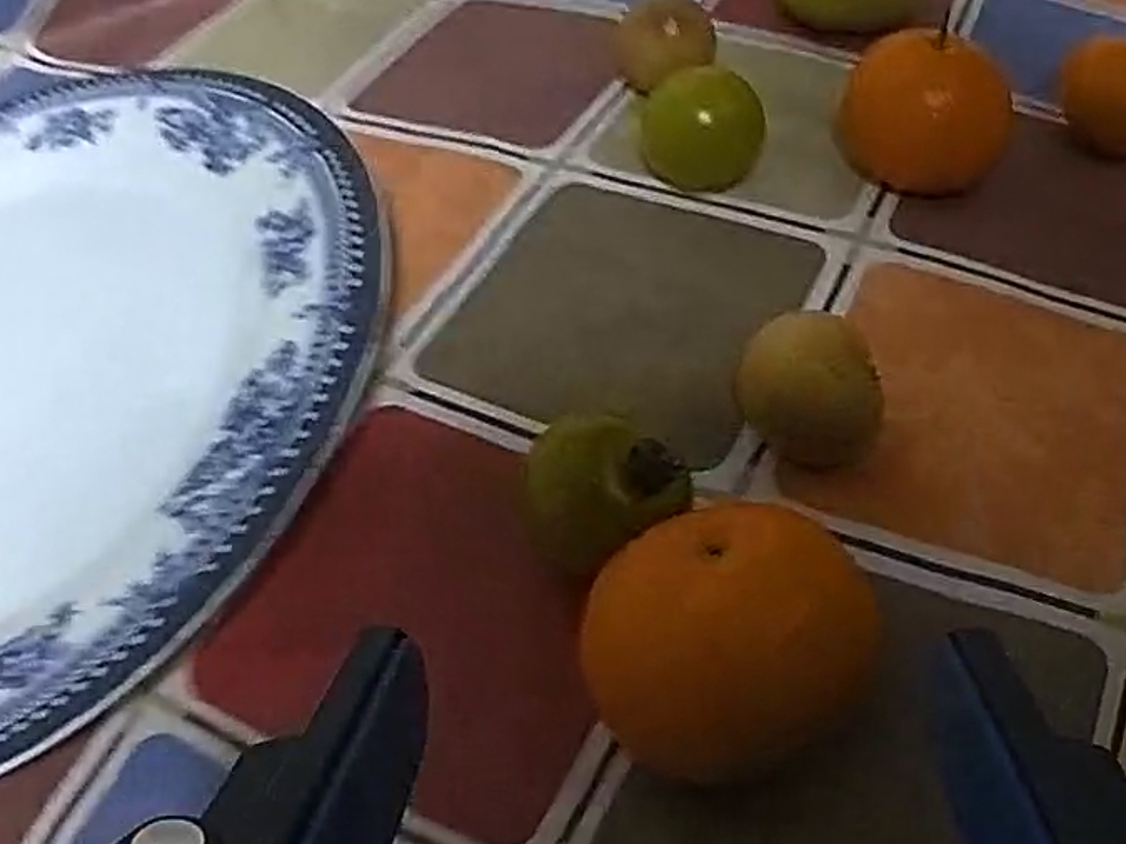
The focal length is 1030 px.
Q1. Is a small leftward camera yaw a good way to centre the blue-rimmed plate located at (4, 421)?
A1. yes

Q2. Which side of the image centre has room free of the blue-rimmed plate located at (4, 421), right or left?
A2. right

